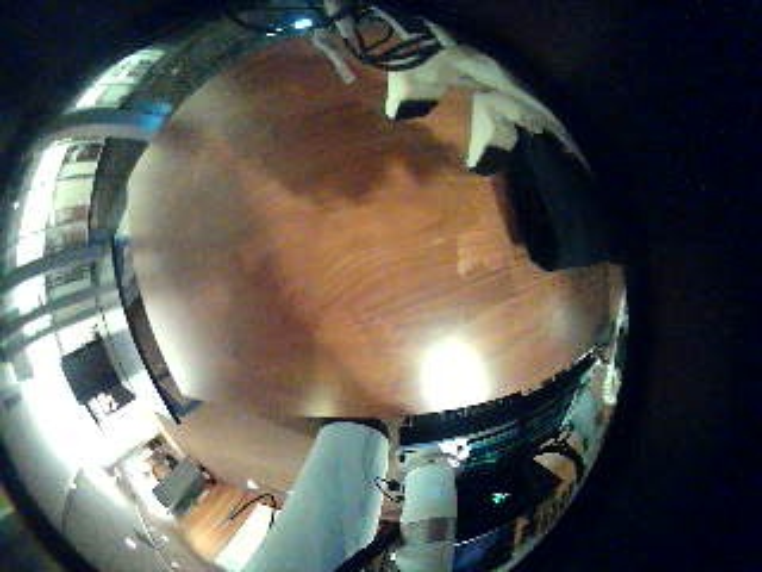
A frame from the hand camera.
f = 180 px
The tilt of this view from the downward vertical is 7 degrees.
